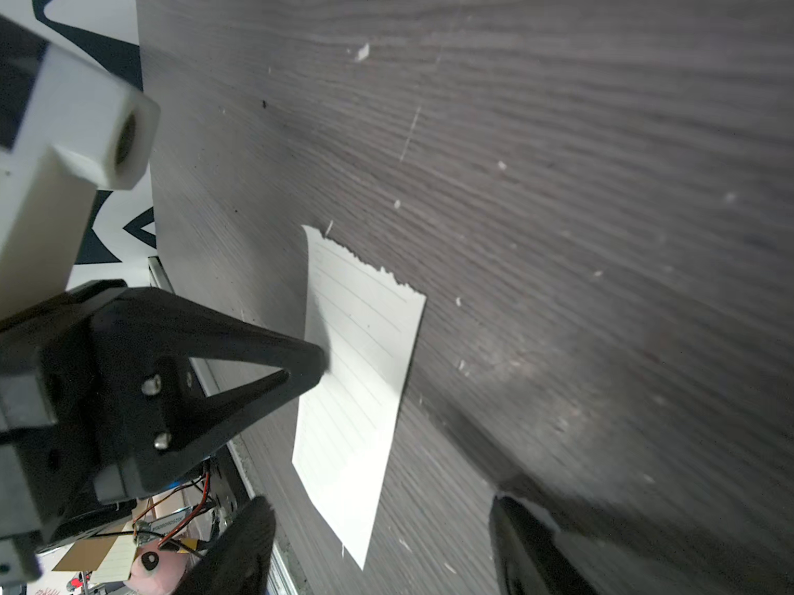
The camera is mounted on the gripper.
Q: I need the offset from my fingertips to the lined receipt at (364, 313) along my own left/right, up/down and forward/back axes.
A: 0.5 inches left, 1.2 inches up and 2.2 inches forward
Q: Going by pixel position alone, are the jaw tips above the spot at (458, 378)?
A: no
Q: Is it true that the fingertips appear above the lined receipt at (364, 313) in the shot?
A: no
